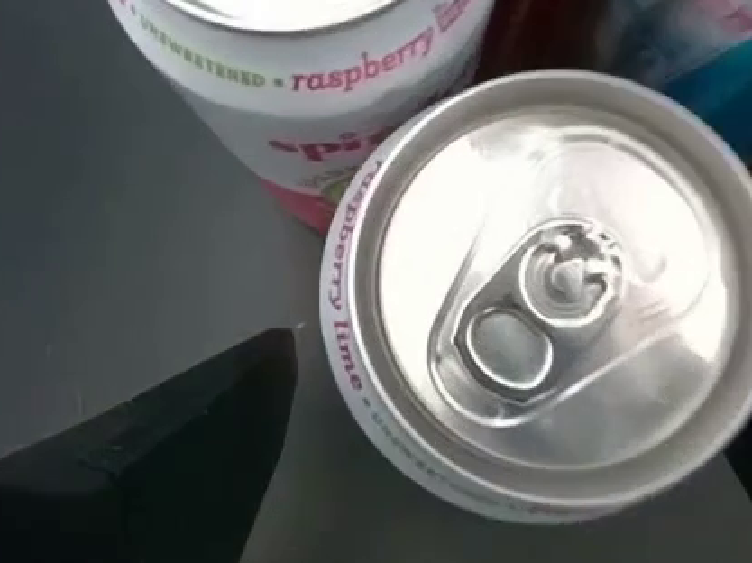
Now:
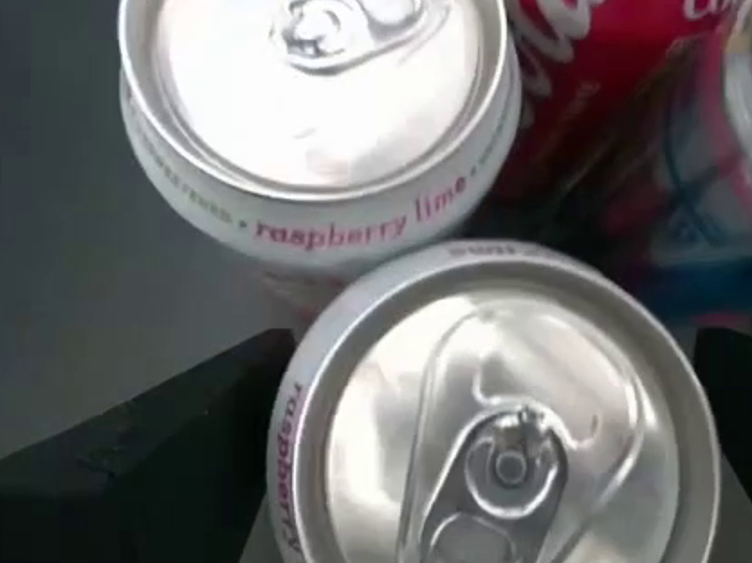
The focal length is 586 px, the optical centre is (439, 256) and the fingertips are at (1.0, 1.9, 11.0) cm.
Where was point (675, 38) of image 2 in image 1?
out of view
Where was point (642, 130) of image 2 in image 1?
out of view
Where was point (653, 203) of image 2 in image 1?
[622, 46]
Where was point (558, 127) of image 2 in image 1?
out of view
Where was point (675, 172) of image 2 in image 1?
[634, 1]
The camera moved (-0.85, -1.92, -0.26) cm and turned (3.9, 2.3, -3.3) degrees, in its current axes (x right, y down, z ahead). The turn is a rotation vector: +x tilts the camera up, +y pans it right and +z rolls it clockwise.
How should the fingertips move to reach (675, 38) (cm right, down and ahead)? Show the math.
In image 1: out of view, so can't triangulate
Depth by eye ≈ 10.7 cm
Right of the camera = (x - centre x) × depth / focal length = (675 - 439) × 10.7 / 586 = 4.3 cm
Down from the camera = (y - centre y) × depth / focal length = (38 - 256) × 10.7 / 586 = -4.0 cm
Offset = (right, down, depth) - fingertips = (4.3, -4.0, 10.7) - (1.0, 1.9, 11.0) = (3.3, -5.9, -0.3) cm
Is that point where the fingertips would close? no
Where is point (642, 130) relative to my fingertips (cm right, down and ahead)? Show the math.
In image 1: out of view, so can't triangulate
Depth by eye ≈ 11.2 cm
Right of the camera = (x - centre x) × depth / focal length = (642 - 439) × 11.2 / 586 = 3.9 cm
Down from the camera = (y - centre y) × depth / focal length = (130 - 256) × 11.2 / 586 = -2.4 cm
Offset = (right, down, depth) - fingertips = (3.9, -2.4, 11.2) - (1.0, 1.9, 11.0) = (2.9, -4.3, 0.2) cm
Is that point where the fingertips would close? no
